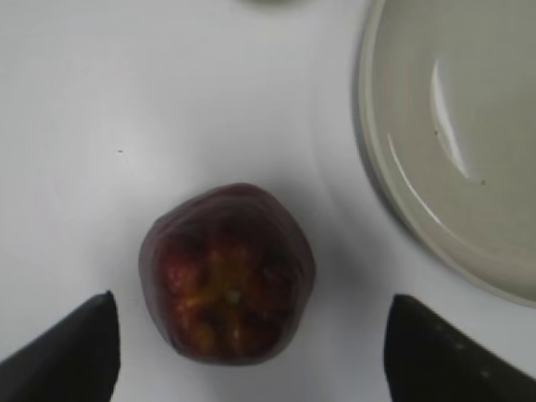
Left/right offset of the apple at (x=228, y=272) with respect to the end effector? About 0.3 inches to the left, I think.
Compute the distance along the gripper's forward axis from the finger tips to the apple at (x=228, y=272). Close to 1.2 inches.
